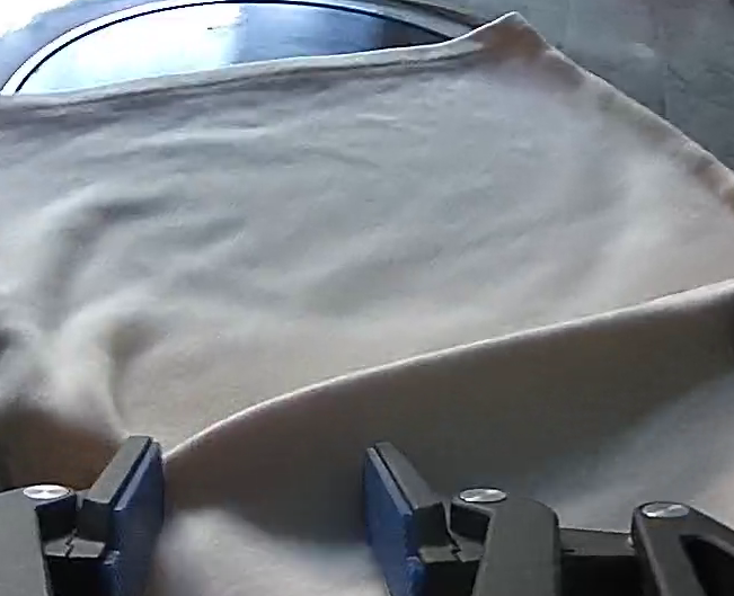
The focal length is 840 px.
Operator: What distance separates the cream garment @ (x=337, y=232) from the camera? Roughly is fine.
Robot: Approx. 11 inches
